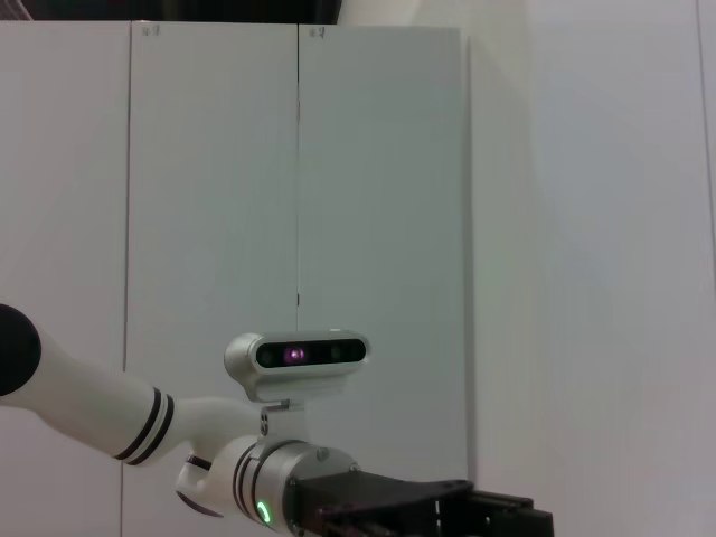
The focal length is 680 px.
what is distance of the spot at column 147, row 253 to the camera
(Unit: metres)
About 1.23 m
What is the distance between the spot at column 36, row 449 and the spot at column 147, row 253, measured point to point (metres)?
About 0.38 m
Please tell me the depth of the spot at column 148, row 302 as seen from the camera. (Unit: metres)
About 1.22 m
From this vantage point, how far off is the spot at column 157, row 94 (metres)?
About 1.26 m
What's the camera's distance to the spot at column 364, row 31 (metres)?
About 1.31 m
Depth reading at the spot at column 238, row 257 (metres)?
About 1.25 m
